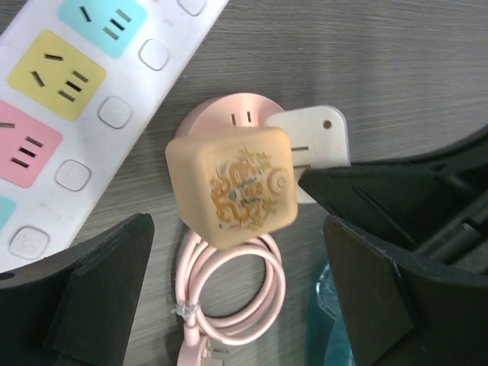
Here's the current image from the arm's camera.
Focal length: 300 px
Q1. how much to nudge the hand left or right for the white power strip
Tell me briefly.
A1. Something like 8.7 cm left.

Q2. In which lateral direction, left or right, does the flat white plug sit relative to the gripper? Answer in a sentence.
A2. I'd say right.

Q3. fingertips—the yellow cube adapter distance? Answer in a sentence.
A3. I'd put it at 1.7 cm.

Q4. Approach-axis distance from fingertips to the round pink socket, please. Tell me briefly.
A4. 8.5 cm or so.

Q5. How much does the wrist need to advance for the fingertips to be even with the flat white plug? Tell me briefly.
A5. 6.5 cm from the fingertips.

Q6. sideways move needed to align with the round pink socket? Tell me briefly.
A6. Roughly 0.6 cm left for the round pink socket.

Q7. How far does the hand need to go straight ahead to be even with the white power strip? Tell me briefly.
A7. Still 5.0 cm.

